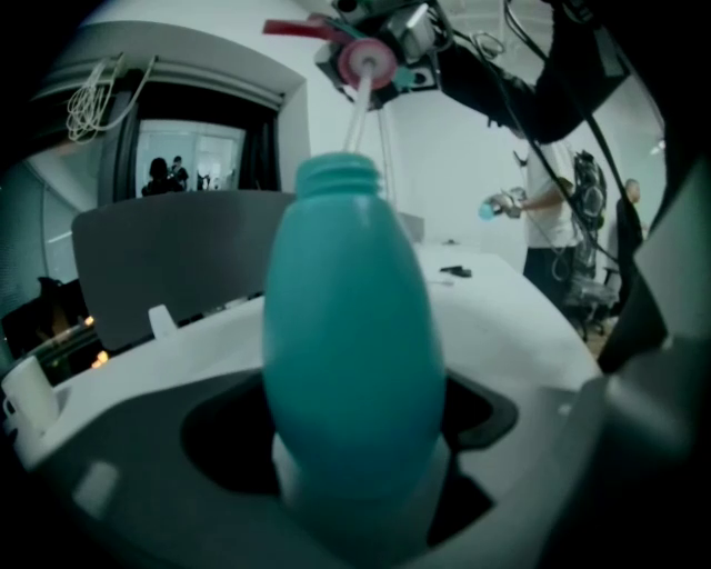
> Say whether the spot at pixel (241,272) is located less than 24 cm from the camera that shot this. Answer yes or no.
No.
> What's the difference between how far the spot at pixel (472,298) is and how far the spot at pixel (357,212) is from the camera in centimetres?
Approximately 21.3 cm.
> I want the one farther from the camera, the spot at pixel (288,418) or the spot at pixel (233,358).
The spot at pixel (233,358), by depth.
> From where this photo was taken, how far away is the spot at pixel (418,160) in centimetres?
The camera is 137.7 cm from the spot at pixel (418,160).
> For the log: distance between the spot at pixel (472,298) and the spot at pixel (418,160) in centimetres?
They're about 173.0 cm apart.
